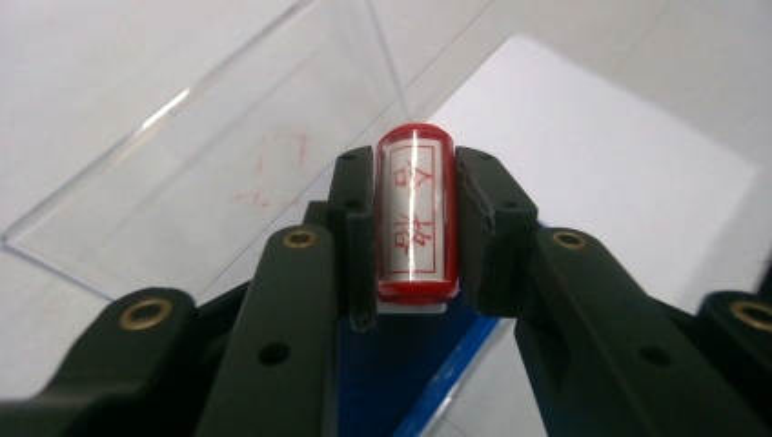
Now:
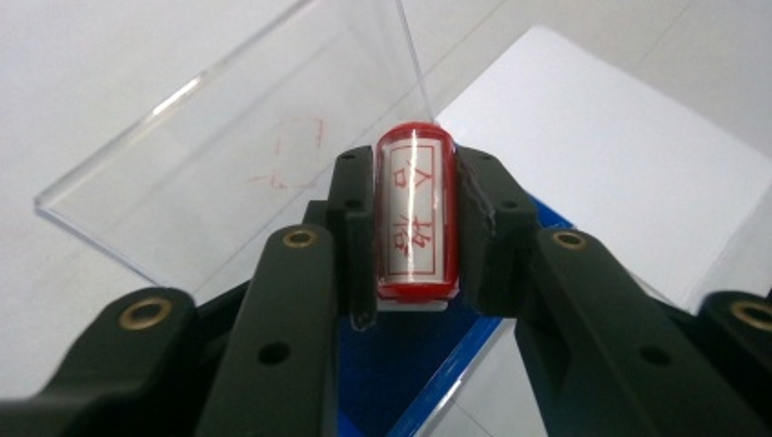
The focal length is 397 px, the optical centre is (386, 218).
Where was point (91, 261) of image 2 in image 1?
[71, 287]
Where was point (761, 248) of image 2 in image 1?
[743, 250]
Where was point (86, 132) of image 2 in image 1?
[63, 154]
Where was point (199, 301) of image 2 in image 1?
hidden
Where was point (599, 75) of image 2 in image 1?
[579, 82]
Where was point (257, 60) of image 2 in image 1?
[237, 77]
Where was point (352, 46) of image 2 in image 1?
[333, 60]
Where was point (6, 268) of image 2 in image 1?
out of view
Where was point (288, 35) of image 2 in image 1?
[268, 50]
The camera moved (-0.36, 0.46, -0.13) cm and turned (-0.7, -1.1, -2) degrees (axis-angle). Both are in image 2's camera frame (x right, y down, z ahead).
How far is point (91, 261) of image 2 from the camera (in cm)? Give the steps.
In image 1: (71, 287)
Lens distortion: small
Without the rotation = (71, 287) rotated by (0.7, 1.1, 2) degrees = (82, 270)
Shift in x = 82 - 91 = -9 px, too small to triangulate
Depth by eye ≈ 19.3 cm
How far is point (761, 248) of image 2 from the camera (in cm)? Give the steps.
In image 1: (743, 250)
Lens distortion: small
Without the rotation = (743, 250) rotated by (0.7, 1.1, 2) degrees = (755, 258)
Shift in y = 258 - 248 = 10 px
Pixels from centre = 258 - 218 = 40 px
Depth = (focal length · move down - pixels from centre · move ahead) / shift = (397 · 0.46 - 40 · (-0.13)) / 10 = (182.62 - (-5.2)) / 10 = 187.82 / 10 = 18.8 cm
